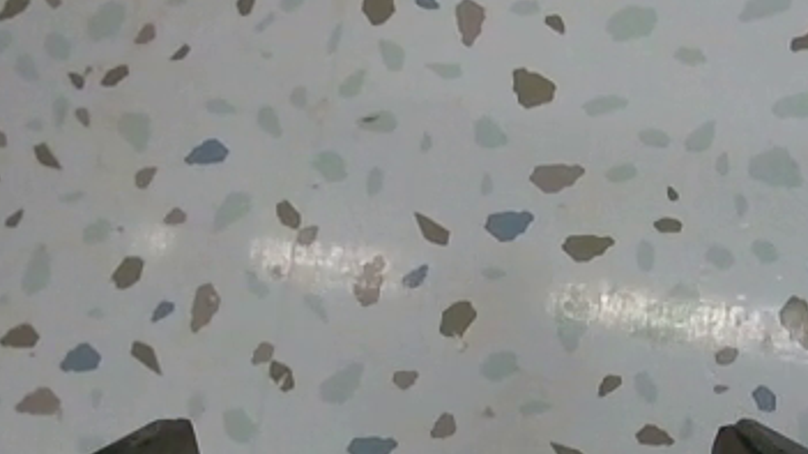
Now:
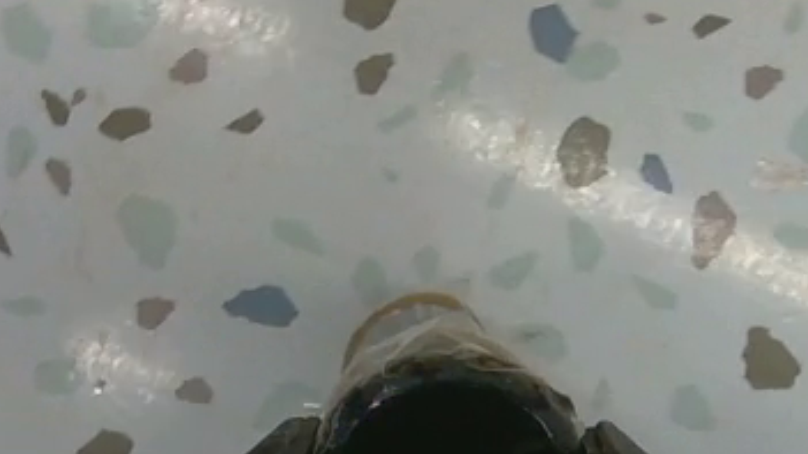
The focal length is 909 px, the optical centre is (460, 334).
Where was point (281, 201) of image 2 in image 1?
[207, 89]
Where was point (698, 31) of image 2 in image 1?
out of view
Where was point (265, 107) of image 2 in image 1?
[190, 40]
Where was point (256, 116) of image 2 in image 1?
[185, 47]
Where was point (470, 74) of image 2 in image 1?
out of view
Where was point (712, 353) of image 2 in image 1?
[492, 94]
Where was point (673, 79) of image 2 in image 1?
out of view
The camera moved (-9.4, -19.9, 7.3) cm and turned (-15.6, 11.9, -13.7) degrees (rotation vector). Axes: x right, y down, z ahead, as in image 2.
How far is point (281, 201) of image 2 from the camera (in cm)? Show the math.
In image 1: (207, 89)
Lens distortion: small
Corrected for the turn = (207, 89) rotated by (15.6, -11.9, 13.7) degrees = (53, -335)
Disparity in y = -335 − 201 = -536 px
Pixels from centre = -335 − 334 = -669 px
Depth = (focal length × move down − pixels from centre × move ahead) / disparity = (909 × (-19.9) − (-669) × 7.3) / (-536) = (-18089.1 − (-4883.7)) / (-536) = -13205.4 / (-536) = 24.6 cm
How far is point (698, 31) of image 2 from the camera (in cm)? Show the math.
In image 1: out of view, so can't triangulate
Depth ≈ 24.2 cm
